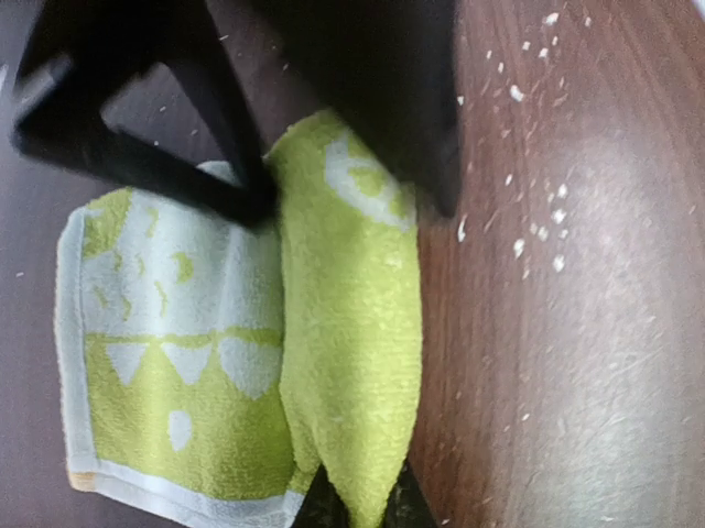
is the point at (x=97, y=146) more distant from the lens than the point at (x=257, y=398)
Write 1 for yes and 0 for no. 0
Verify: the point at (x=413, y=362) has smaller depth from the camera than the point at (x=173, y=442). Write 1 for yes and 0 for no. 1
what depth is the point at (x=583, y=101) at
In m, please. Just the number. 0.106
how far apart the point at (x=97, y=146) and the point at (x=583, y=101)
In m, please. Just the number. 0.149
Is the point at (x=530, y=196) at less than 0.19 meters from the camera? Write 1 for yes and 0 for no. 1
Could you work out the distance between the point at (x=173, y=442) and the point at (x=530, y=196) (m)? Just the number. 0.145
